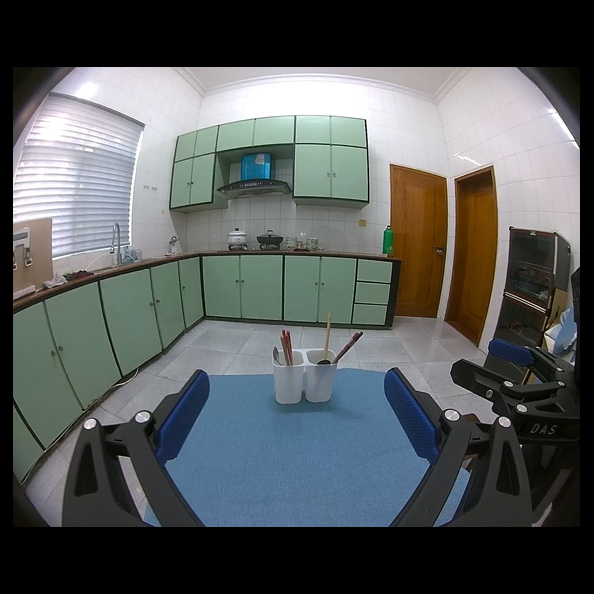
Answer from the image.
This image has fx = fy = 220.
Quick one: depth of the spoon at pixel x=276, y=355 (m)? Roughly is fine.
0.5 meters.

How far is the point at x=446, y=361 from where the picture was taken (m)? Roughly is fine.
I'd say 1.6 meters.

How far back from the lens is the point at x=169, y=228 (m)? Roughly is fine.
Somewhere near 2.2 meters.

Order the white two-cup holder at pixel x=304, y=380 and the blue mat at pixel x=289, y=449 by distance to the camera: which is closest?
I'd say the blue mat.

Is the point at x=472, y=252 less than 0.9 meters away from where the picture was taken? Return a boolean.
false

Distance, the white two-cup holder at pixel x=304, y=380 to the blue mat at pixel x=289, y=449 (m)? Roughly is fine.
That's roughly 0.2 meters.

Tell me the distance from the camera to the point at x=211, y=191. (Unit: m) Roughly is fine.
2.1 meters or so.

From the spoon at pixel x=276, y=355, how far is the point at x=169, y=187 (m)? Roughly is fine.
They're about 2.7 meters apart.

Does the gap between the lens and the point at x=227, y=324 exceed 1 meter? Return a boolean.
true

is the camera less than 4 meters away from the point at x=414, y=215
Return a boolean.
true

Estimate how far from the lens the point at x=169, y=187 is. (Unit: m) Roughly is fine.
Around 2.0 meters.

